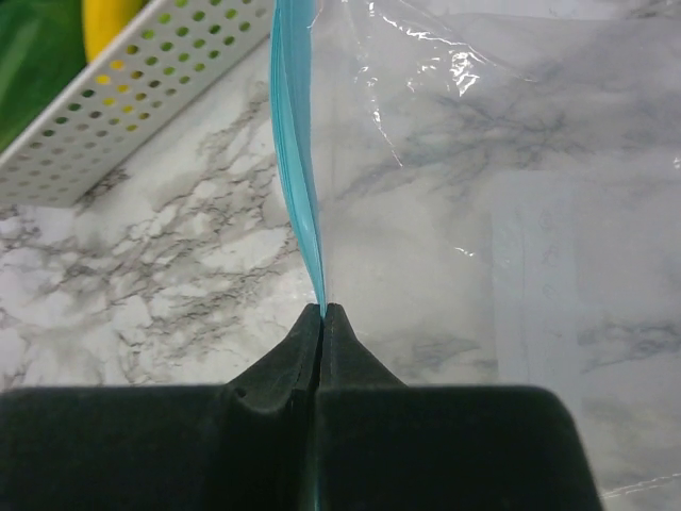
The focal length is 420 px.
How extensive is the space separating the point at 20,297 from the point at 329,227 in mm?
332

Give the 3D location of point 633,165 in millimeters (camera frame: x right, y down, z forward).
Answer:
(153, -49, 218)

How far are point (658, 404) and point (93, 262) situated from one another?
1.368 ft

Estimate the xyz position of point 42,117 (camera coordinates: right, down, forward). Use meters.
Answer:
(-0.197, -0.092, 0.270)

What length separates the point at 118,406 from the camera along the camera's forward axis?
0.109ft

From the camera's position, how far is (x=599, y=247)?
22.2 cm

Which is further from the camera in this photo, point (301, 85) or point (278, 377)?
point (301, 85)

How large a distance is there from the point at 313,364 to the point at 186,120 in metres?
0.30

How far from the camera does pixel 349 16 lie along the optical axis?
284 mm

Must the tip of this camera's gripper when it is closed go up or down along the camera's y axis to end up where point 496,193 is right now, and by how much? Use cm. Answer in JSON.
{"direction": "up", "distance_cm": 5.7}

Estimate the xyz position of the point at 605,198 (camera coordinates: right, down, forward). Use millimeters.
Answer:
(141, -32, 222)

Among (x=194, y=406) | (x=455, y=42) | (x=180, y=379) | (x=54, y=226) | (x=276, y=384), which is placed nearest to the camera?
(x=194, y=406)

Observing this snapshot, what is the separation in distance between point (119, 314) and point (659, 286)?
37.8 centimetres

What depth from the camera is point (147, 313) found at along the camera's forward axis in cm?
33.8

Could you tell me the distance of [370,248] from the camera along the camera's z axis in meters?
0.27

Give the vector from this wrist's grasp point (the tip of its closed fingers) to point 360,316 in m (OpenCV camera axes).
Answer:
(0.017, 0.018, 0.121)

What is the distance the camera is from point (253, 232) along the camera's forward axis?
0.30 meters

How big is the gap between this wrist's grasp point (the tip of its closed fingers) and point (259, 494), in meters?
0.10

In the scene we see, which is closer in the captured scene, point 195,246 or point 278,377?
point 278,377

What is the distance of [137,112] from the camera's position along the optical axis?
1.014ft

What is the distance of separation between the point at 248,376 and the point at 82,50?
320mm

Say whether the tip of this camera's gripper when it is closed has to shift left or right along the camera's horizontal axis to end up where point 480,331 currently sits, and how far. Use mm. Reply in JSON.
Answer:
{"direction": "right", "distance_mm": 86}

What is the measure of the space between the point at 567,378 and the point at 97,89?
337 millimetres

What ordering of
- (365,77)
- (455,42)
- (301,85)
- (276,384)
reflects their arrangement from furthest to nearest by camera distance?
(365,77)
(455,42)
(301,85)
(276,384)

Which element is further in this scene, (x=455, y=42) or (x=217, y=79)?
(x=217, y=79)

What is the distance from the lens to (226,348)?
30.8 cm

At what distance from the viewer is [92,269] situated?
36.6cm
